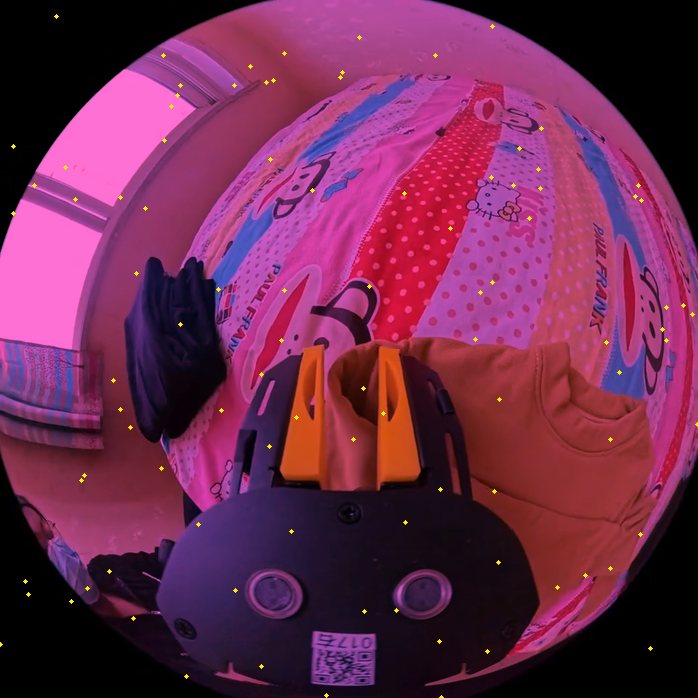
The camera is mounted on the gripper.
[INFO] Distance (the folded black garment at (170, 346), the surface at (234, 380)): 11.2 cm
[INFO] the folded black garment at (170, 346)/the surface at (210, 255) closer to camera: The folded black garment at (170, 346)
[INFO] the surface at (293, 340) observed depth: 24.8 cm
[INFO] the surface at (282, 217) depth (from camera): 31.4 cm
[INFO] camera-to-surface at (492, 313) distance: 16.7 cm
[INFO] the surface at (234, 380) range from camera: 28.1 cm
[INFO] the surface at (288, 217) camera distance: 30.7 cm
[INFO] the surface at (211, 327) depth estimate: 29.6 cm
